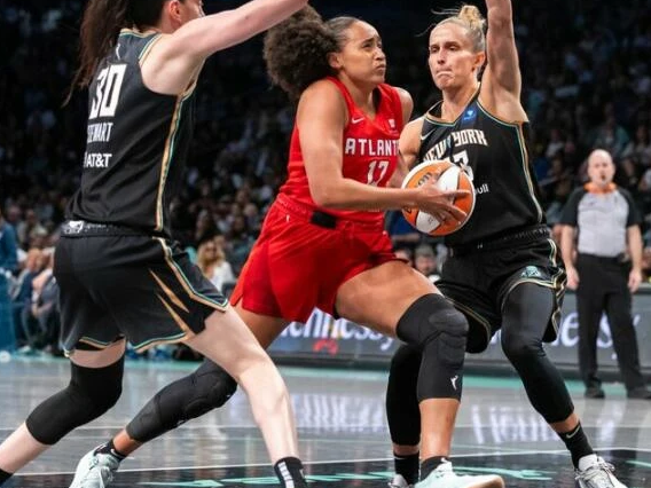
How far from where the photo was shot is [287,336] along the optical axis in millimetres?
18445

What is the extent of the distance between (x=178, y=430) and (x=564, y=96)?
51.5 ft

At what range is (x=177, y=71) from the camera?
16.7 ft

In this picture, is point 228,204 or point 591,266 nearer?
point 591,266

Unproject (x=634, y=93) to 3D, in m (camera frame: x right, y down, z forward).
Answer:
(4.96, -2.42, 23.17)

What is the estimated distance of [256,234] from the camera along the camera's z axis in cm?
2132

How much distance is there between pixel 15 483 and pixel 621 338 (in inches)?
295

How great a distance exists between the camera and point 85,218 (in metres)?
5.30

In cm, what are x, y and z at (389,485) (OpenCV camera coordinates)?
(29, 108, 654)

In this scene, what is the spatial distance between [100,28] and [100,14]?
5 cm

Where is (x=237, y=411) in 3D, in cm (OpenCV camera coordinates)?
(-68, 131, 1142)

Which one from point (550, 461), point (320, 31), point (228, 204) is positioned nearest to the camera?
point (320, 31)

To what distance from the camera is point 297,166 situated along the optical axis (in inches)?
236

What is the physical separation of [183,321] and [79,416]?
2.73ft

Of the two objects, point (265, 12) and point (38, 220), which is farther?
point (38, 220)

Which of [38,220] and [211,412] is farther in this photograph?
[38,220]

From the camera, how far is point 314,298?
5.87 metres

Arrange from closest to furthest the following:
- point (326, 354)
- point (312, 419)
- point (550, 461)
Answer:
point (550, 461), point (312, 419), point (326, 354)

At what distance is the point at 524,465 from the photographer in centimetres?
789

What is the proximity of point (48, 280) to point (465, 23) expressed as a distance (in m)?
15.3

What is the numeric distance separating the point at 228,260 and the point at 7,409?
8.53 metres

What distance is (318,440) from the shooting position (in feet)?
30.1

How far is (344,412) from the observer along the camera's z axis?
1128 cm
